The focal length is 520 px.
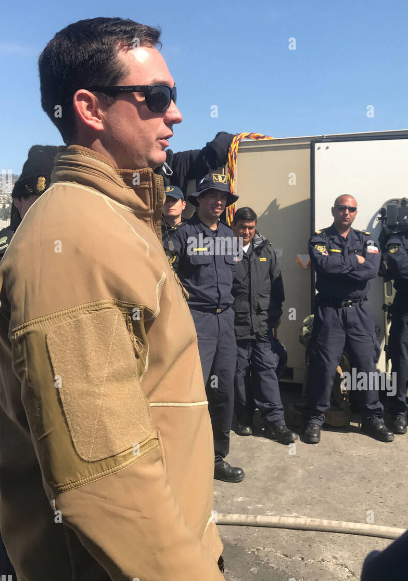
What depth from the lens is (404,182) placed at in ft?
18.8

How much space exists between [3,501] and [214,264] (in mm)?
3737

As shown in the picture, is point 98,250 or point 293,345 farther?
point 293,345

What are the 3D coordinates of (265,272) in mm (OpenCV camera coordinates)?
(651, -198, 5550)

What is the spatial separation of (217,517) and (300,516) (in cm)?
67

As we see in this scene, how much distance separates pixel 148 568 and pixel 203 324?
370cm

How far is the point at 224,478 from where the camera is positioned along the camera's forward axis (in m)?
4.41

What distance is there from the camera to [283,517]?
11.7 ft

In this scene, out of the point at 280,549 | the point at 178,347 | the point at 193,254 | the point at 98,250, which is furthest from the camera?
the point at 193,254

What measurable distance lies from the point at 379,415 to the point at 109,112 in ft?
16.0

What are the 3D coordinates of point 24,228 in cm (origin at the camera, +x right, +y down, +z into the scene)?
(-35, -12, 101)

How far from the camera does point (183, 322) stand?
1180 mm

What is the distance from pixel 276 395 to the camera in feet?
17.6

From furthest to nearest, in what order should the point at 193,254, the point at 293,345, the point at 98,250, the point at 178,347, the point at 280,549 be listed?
the point at 293,345 > the point at 193,254 > the point at 280,549 > the point at 178,347 > the point at 98,250

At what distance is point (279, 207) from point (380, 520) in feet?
12.1

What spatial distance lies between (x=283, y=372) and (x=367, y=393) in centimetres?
121

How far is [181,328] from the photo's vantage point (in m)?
1.16

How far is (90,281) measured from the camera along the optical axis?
94cm

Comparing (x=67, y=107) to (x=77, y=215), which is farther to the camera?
(x=67, y=107)

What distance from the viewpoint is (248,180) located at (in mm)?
6319

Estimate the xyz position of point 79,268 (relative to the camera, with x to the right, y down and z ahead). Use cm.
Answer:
(-22, -4, 94)

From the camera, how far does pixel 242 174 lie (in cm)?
632

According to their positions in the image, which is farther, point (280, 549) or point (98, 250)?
point (280, 549)
